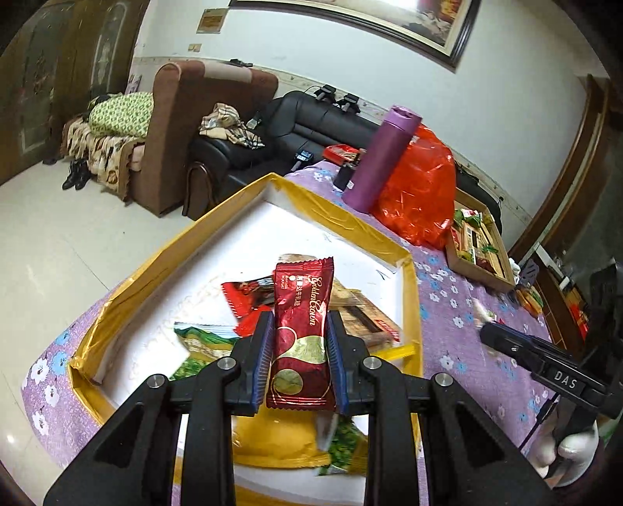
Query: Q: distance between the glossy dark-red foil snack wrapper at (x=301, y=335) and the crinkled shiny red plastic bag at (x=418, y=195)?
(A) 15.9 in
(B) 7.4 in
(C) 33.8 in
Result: A
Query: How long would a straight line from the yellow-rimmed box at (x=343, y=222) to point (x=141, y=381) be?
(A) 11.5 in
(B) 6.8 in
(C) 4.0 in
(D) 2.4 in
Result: A
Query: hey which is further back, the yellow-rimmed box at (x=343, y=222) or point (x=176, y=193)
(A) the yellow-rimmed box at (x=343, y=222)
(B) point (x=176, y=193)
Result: B
